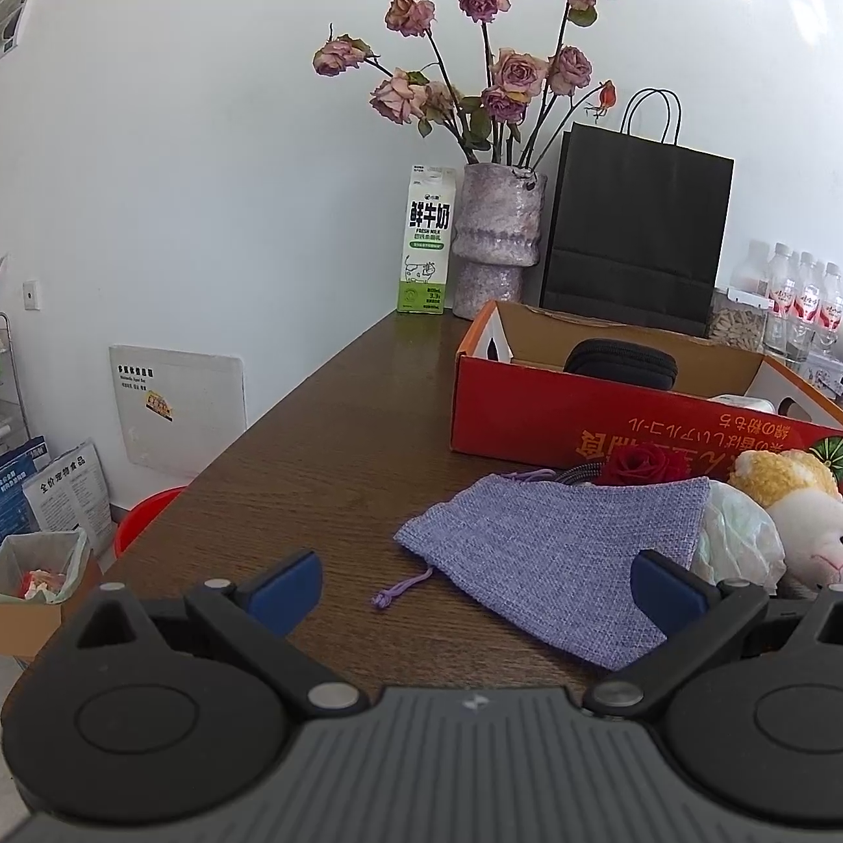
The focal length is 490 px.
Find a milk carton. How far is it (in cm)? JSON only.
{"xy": [432, 186], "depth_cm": 65.7}
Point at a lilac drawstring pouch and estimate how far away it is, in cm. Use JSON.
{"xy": [540, 552], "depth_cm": 24.0}
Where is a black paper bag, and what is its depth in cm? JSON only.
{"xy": [634, 247], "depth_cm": 64.8}
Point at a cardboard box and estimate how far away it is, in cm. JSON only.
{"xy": [519, 408], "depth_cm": 31.5}
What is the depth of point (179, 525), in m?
0.231
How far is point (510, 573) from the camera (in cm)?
22.2
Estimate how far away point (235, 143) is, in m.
0.721
